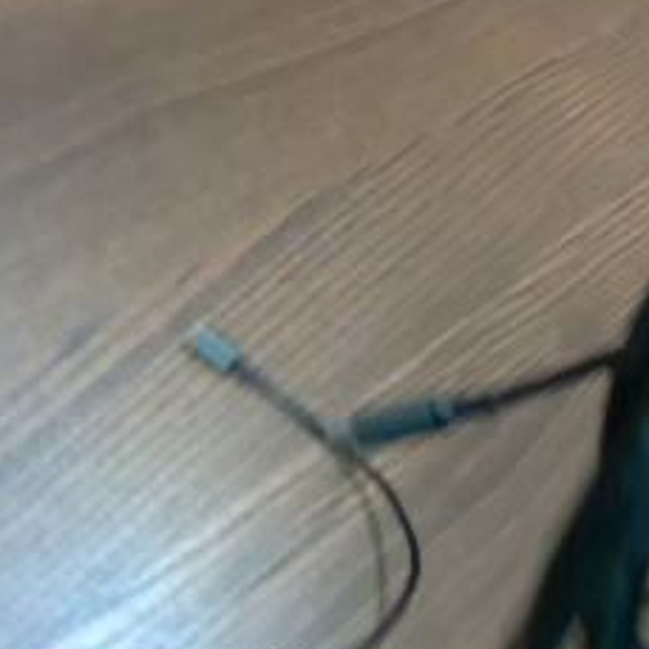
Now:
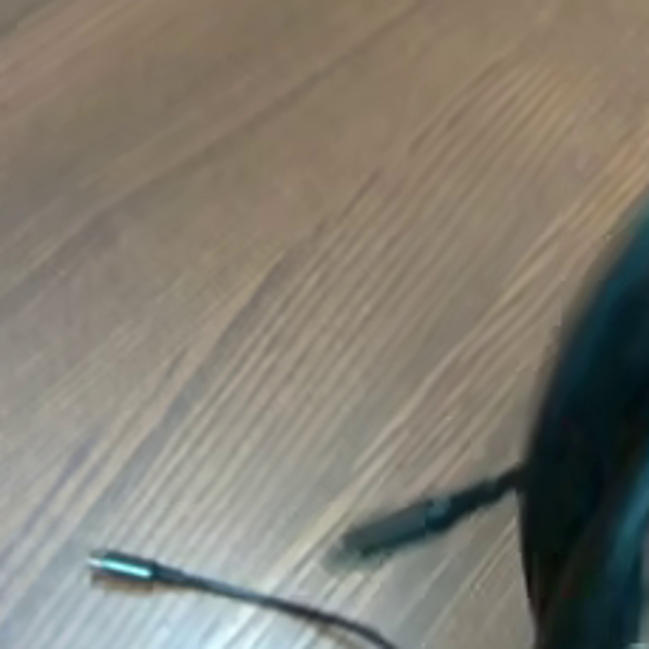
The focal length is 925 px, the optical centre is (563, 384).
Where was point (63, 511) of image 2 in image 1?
[52, 390]
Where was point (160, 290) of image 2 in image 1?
[190, 198]
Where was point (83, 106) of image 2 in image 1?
[151, 1]
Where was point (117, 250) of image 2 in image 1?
[156, 149]
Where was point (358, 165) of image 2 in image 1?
[405, 125]
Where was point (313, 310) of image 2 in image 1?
[334, 253]
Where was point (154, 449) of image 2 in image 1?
[154, 350]
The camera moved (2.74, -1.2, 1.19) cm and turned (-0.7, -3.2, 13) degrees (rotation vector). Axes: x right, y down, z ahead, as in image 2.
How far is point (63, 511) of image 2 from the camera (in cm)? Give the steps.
Match in image 1: (52, 390)
Lens distortion: small
Corrected for the turn = (52, 390) rotated by (0.7, 3.2, -13) degrees = (130, 485)
Disparity in x = 130 − 63 = 67 px
Pixels from centre = 130 − 563 = -433 px
Depth = (focal length × move right − pixels from centre × move ahead) ÷ disparity = (925 × 2.74 − (-433) × 1.19) ÷ 67 = (2534.5 − (-515.27)) ÷ 67 = 3049.77 ÷ 67 = 45.5 cm
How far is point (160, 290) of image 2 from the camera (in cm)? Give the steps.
Match in image 1: (190, 198)
Lens distortion: small
Corrected for the turn = (190, 198) rotated by (0.7, 3.2, -13) degrees = (215, 272)
Disparity in x = 215 − 160 = 55 px
Pixels from centre = 215 − 563 = -348 px
Depth = (focal length × move right − pixels from centre × move ahead) ÷ disparity = (925 × 2.74 − (-348) × 1.19) ÷ 55 = (2534.5 − (-414.12)) ÷ 55 = 2948.62 ÷ 55 = 53.6 cm
